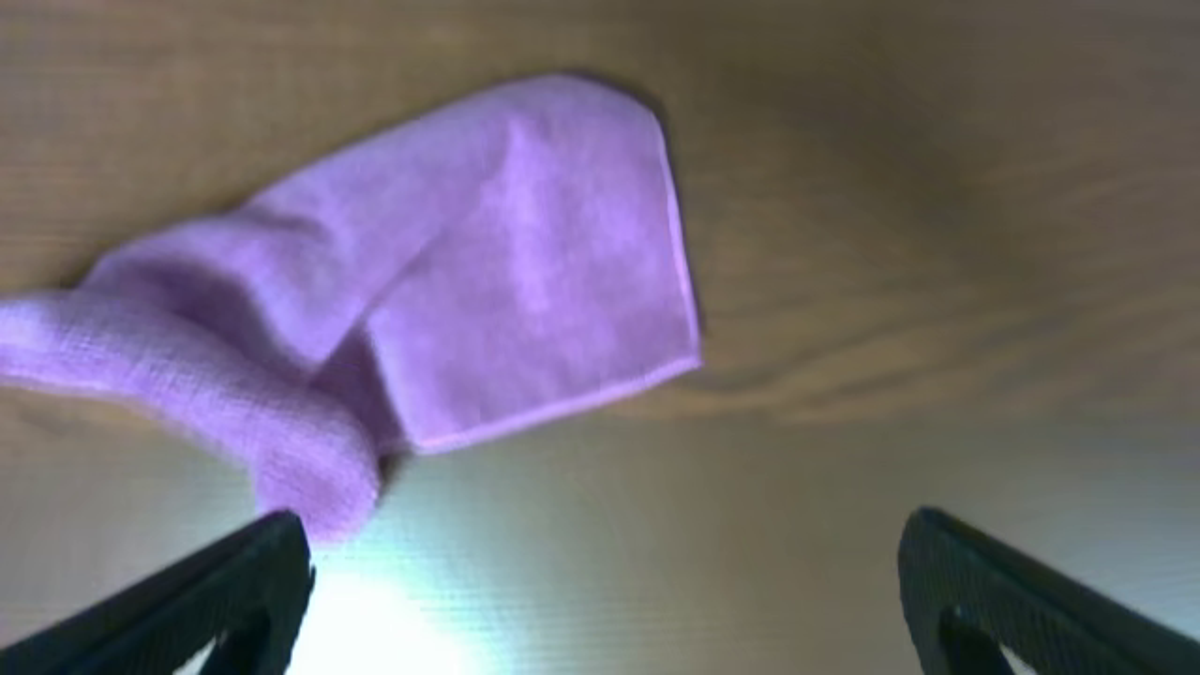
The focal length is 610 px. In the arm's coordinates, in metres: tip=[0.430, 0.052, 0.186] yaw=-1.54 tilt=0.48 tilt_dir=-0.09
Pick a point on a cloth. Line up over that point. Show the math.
Cloth: pixel (432, 299)
Going straight down, the gripper lands at: (569, 426)
Gap right in the picture ≈ -0.063 m
Gap up in the picture ≈ 0.058 m
Picture right, in the arm's axes = (cos(yaw), sin(yaw)) = (cos(-1.54), sin(-1.54)) = (0.031, -1.000)
Picture up, in the arm's axes = (-sin(yaw), cos(yaw)) = (1.000, 0.031)
Move = gap right × picture right + gap up × picture up = -0.063 × (0.031, -1.000) + 0.058 × (1.000, 0.031) = (0.056, 0.065) m
Target = tip + move = (0.430, 0.052) + (0.056, 0.065) = (0.486, 0.117) m
Length of the move = √(0.056² + 0.065²) = 0.086 m
Lined up before moving (within 0.02 m)? 0.086 ≥ 0.02, so no
